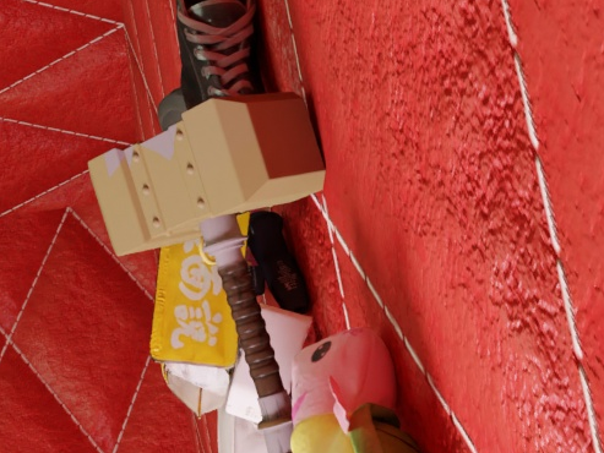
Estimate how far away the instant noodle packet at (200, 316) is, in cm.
113.0
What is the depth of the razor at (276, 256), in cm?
110.7
